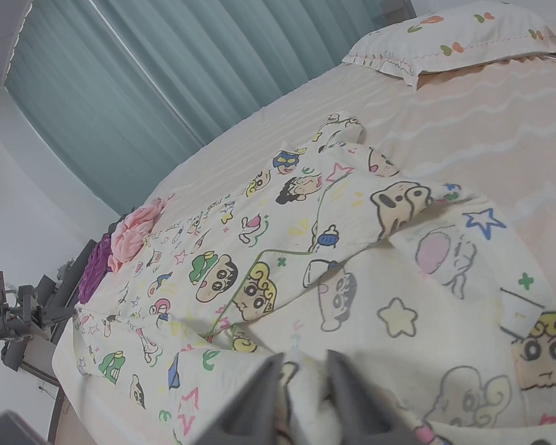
distance from camera to pixel 262,225?
A: 238 millimetres
B: 508 millimetres
C: 111 millimetres
D: 52 millimetres
A
how much farther is pixel 188,195 compared to pixel 387,258
A: 488 millimetres
B: 952 millimetres
C: 251 millimetres
A
Check if pixel 371,65 is closer to camera than pixel 226,277.
A: Yes
B: No
B
What distance is pixel 198,240 from the camera at?
A: 74 millimetres
B: 156 millimetres
C: 327 millimetres
D: 688 millimetres
C
Along the viewing direction, how far away is pixel 367,71?
A: 518 millimetres
B: 824 millimetres
A
